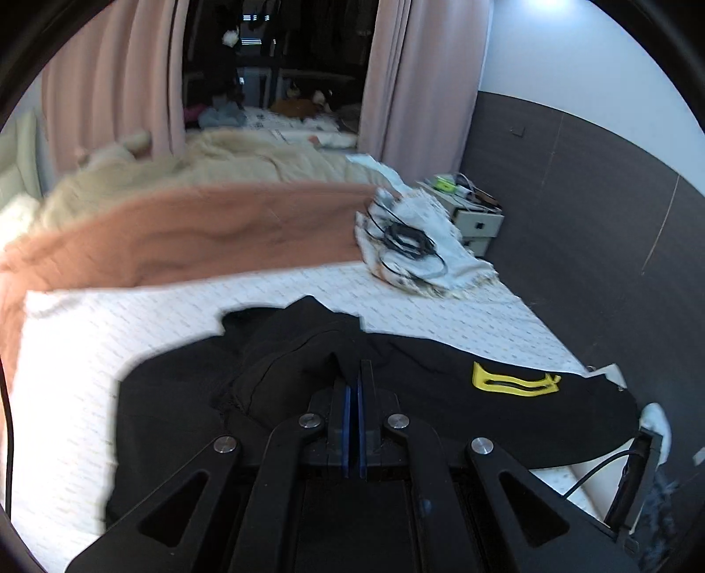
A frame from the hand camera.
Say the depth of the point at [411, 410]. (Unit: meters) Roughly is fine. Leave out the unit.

0.35

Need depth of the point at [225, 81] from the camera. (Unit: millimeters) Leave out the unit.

1052

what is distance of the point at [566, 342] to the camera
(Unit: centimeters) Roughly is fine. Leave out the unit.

104

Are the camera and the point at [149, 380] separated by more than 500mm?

no

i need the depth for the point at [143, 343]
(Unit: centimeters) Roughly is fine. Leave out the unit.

36

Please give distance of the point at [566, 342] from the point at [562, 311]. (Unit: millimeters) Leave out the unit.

163

